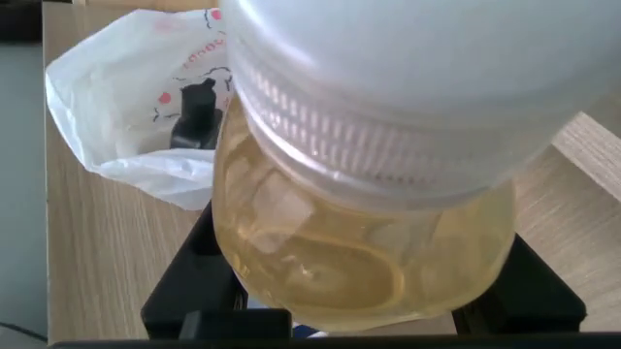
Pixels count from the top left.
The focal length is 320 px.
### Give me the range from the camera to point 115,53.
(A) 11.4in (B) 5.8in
A

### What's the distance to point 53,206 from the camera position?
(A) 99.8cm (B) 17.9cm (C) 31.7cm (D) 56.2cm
C

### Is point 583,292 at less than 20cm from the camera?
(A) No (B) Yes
A

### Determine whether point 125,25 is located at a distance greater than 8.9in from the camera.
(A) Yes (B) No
A

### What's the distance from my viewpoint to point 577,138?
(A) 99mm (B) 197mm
B

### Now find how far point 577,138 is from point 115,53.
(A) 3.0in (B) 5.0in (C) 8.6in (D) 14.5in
D

